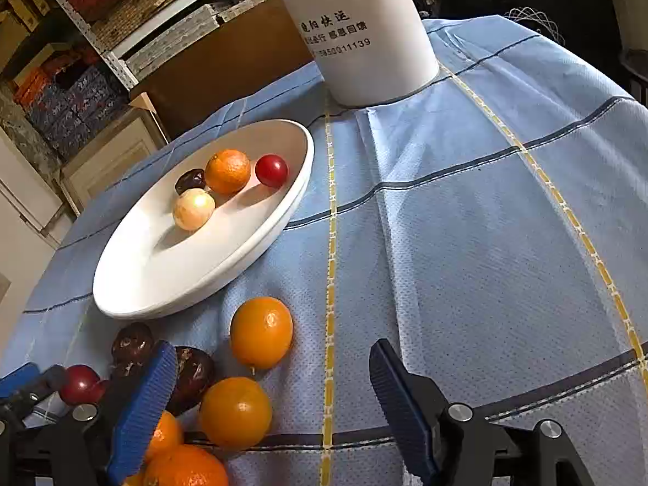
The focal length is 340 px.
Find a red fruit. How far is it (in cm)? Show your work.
Position in the image: (270, 169)
Edge pixels: (255, 165), (287, 175)
Size in the image = √((287 − 255)² + (175 − 165)²) = 34 px
True size ≈ 3.0 cm
Depth = focal length × true size / size in the image = 340 × 3.0 / 34 = 30.0 cm
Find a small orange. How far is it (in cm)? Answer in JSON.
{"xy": [184, 482], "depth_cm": 12.8}
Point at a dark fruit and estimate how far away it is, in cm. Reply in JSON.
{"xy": [194, 363], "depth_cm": 19.8}
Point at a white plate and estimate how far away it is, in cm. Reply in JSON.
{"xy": [154, 268], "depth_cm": 32.8}
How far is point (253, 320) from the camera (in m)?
0.180
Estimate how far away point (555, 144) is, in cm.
17.0
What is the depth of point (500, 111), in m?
0.221
